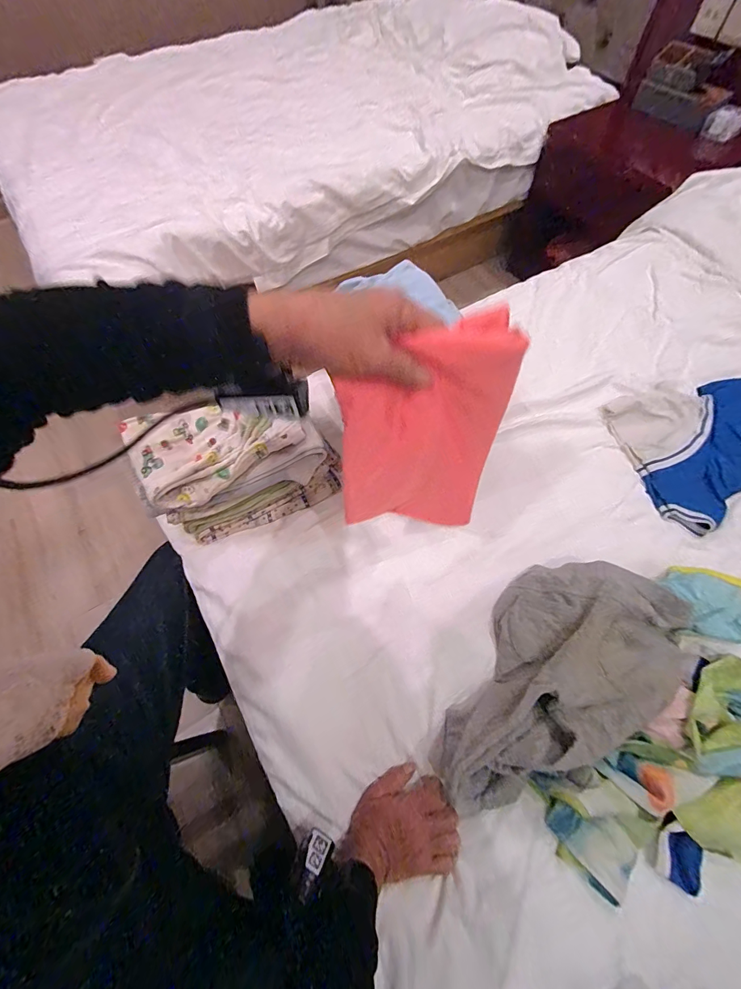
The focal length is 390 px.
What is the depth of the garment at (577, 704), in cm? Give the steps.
Opposite edges: (456, 809), (688, 607)
Real size ≈ 39.4 cm
Size in pixels = sqrt((688 - 456)^2 + (809 - 607)^2) = 308 px
Distance from the camera = focal length * real size / size in pixels = 390 * 39.4 / 308 = 49.9 cm
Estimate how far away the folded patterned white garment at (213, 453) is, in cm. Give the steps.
Opposite edges: (130, 460), (306, 434)
Real size ≈ 26.6 cm
Size in pixels = sqrt((306 - 130)^2 + (460 - 434)^2) = 178 px
Distance from the camera = focal length * real size / size in pixels = 390 * 26.6 / 178 = 58.3 cm
